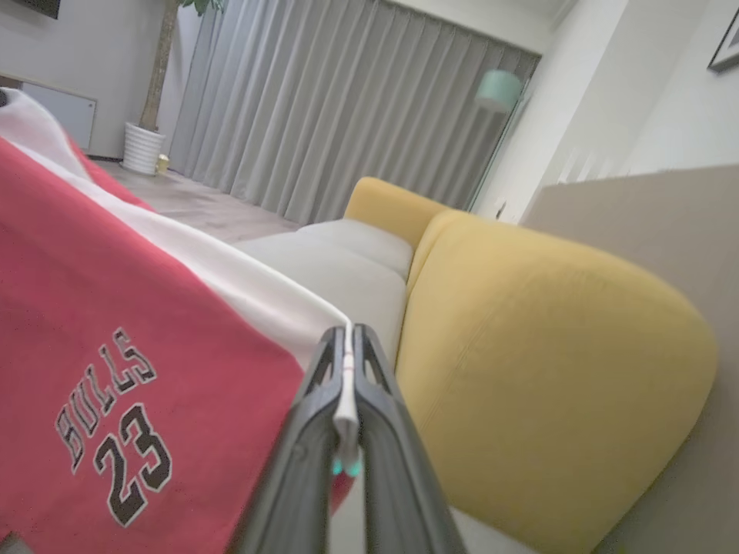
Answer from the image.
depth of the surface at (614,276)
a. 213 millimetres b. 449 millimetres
b

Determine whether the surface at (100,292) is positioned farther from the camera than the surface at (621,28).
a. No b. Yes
a

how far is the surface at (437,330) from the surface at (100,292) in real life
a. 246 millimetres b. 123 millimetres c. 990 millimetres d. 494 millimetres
d

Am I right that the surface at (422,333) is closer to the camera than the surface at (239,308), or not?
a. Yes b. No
b

